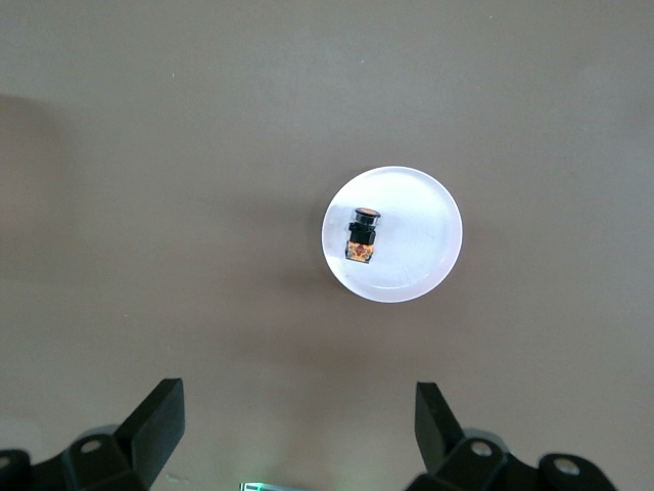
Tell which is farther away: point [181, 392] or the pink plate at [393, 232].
the pink plate at [393, 232]
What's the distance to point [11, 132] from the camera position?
53.6 cm
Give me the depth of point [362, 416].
62.0 cm
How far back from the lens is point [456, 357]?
59.0 cm
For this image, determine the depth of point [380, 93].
50.5 cm
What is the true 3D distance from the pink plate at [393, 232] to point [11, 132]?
53.9 cm
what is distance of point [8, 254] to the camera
58.0 cm
